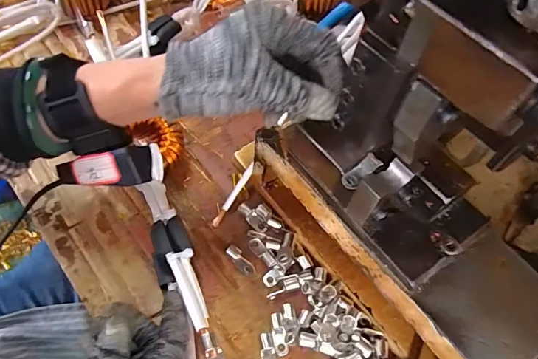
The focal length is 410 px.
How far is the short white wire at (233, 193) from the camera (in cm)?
39.3
